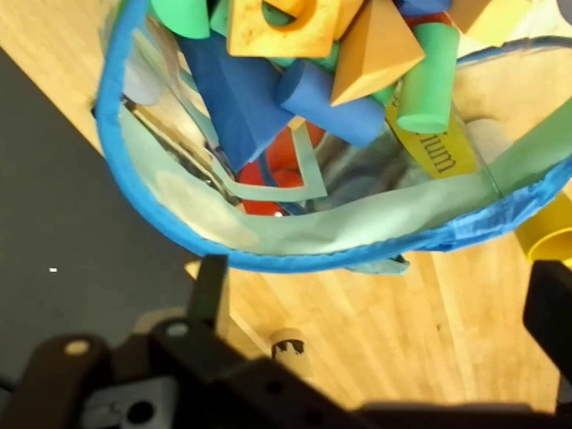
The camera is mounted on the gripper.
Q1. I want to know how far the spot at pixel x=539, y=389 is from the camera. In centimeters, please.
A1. ~151.3 cm

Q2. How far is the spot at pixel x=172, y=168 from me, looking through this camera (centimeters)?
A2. ~32.2 cm

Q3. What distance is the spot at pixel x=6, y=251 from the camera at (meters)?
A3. ~2.251 m

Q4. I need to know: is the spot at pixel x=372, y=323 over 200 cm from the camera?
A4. No

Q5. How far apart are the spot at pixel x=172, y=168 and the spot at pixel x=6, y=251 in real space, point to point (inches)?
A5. ~87.6 in

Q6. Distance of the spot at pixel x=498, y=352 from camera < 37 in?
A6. No

